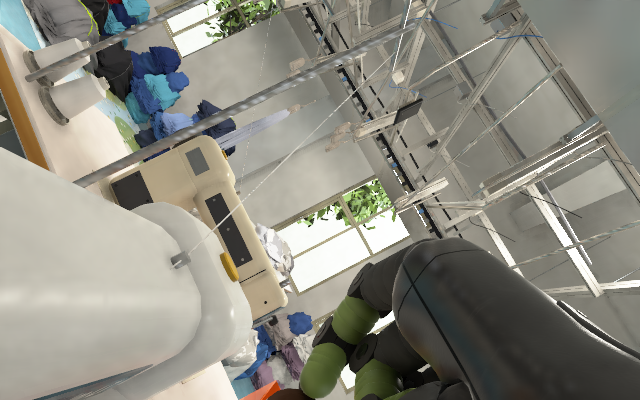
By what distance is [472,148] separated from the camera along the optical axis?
6.39 meters

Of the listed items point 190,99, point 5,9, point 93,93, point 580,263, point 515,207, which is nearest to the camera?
point 93,93

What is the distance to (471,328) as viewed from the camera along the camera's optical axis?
0.322 ft

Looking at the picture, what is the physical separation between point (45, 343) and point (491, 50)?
6.25m

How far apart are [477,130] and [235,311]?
258.19 inches

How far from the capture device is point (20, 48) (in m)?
1.00

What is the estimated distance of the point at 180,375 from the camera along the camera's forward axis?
0.32m

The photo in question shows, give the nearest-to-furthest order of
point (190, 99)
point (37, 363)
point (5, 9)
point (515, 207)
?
point (37, 363)
point (5, 9)
point (515, 207)
point (190, 99)

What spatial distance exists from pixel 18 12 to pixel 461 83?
335.5 centimetres

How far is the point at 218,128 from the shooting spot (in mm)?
5419

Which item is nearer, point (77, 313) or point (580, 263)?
point (77, 313)

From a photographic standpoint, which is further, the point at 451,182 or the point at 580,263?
the point at 451,182

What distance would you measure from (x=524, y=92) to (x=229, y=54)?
393.0 centimetres

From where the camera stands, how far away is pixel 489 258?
12.3cm

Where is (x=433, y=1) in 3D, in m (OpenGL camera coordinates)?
(0.600, 1.050, -2.535)

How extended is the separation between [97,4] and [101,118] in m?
4.79

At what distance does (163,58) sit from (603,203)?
17.517ft

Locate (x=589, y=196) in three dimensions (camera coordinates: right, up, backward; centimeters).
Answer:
(250.0, 3.2, -444.8)

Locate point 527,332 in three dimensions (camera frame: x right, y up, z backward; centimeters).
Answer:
(3.9, -2.5, -9.0)

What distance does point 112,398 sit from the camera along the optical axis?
0.31m

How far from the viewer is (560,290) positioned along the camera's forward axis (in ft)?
12.28

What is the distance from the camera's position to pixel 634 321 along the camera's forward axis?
562.7 cm

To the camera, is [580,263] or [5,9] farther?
[5,9]
